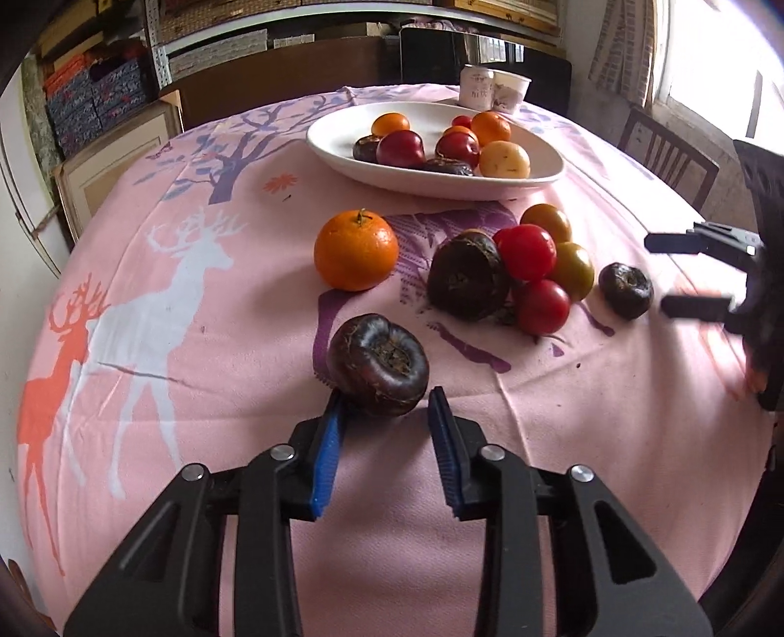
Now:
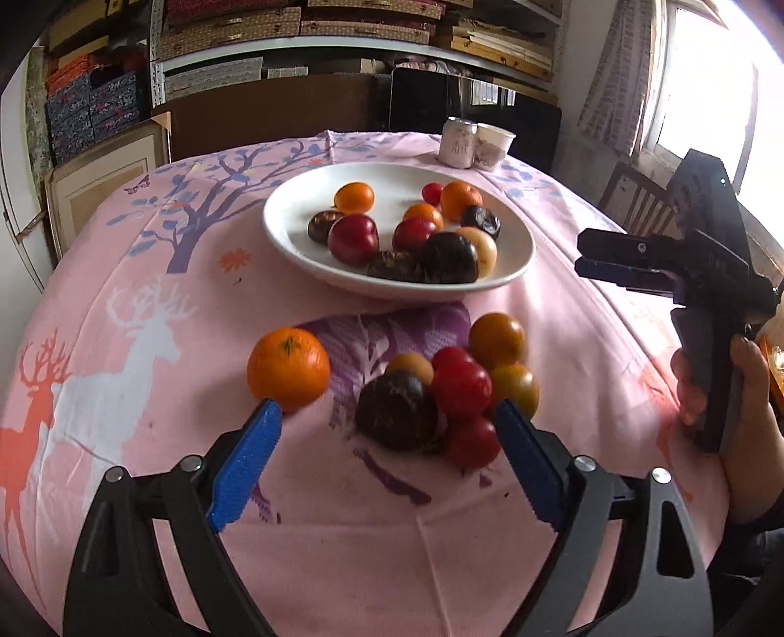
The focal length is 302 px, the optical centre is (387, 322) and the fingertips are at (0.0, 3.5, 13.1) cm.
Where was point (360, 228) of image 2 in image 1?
[408, 140]
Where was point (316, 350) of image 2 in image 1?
[385, 226]
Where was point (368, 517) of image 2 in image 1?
[451, 387]
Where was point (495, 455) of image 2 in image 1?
[565, 320]
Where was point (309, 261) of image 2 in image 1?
[366, 164]
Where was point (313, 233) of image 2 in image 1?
[359, 154]
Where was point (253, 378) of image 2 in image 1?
[321, 257]
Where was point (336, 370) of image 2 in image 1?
[400, 256]
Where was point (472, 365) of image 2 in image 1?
[536, 228]
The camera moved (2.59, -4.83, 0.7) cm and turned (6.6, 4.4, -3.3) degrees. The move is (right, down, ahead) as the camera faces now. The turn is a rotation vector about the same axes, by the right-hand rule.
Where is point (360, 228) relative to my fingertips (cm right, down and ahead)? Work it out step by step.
Match in image 1: (408, 140)
Lens distortion: too large to triangulate
Depth ≈ 21.2 cm
Right of the camera ≈ -2.0 cm
Down from the camera ≈ -6.9 cm
From the fingertips = (right, down, depth) - fingertips = (-2.0, -6.9, 21.2) - (0.0, 3.5, 13.1) = (-2.0, -10.4, 8.1) cm
Would the fingertips close on that exact spot? no
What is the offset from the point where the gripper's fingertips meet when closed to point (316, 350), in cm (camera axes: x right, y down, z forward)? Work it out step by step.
Match in image 1: (385, 226)
Lens distortion: small
Without the rotation = (385, 226) rotated by (-6.6, -4.4, 3.3) degrees = (367, 262)
Disparity in y = 262 - 350 = -88 px
Pixels from centre = 262 - 322 = -60 px
Depth = (focal length · move down - pixels from centre · move ahead) / disparity = (302 · (-4.83) - (-60) · 0.7) / (-88) = (-1458.66 - (-42)) / (-88) = -1416.66 / (-88) = 16.1 cm
Right of the camera = (x - centre x) · depth / focal length = (316 - 387) · 16.1 / 302 = -3.8 cm
Down from the camera = (y - centre y) · depth / focal length = (350 - 322) · 16.1 / 302 = 1.5 cm
From the fingertips = (right, down, depth) - fingertips = (-3.8, 1.5, 16.1) - (0.0, 3.5, 13.1) = (-3.8, -2.0, 3.0) cm
Would the fingertips close on that exact spot? no
